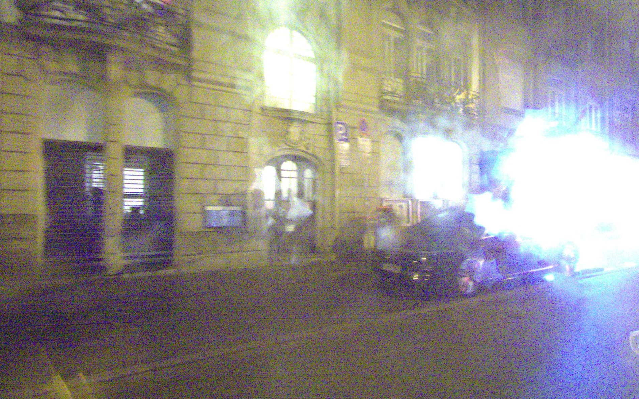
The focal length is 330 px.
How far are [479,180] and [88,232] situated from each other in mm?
11790

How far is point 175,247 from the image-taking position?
6.94 meters

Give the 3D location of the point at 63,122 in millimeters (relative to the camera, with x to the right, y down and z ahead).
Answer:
(-4762, -1381, 6249)

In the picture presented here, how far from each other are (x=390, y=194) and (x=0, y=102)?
8886mm

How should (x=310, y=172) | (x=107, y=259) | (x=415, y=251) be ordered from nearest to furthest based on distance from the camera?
(x=415, y=251), (x=107, y=259), (x=310, y=172)

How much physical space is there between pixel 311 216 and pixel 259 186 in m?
1.75

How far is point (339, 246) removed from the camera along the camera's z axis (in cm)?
880

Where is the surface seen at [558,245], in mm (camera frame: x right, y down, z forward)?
(5081, 938, 7003)

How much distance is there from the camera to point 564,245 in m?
7.11

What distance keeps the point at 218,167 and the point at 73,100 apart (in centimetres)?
283

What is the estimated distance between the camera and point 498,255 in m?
5.92

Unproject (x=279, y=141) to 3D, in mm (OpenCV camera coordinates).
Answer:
(-988, -1388, 8274)

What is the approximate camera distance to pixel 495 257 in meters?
5.87

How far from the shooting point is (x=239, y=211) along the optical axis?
24.8 ft

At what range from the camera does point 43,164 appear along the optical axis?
23.5ft

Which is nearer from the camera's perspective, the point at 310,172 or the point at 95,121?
the point at 95,121

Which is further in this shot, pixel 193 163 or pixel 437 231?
pixel 193 163

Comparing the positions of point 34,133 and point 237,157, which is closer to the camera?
point 34,133

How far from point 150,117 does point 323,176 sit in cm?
424

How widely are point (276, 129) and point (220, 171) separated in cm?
176

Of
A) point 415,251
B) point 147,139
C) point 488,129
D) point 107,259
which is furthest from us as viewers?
point 488,129

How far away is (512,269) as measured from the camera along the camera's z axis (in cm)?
601

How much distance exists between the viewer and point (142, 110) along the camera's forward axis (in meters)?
6.90
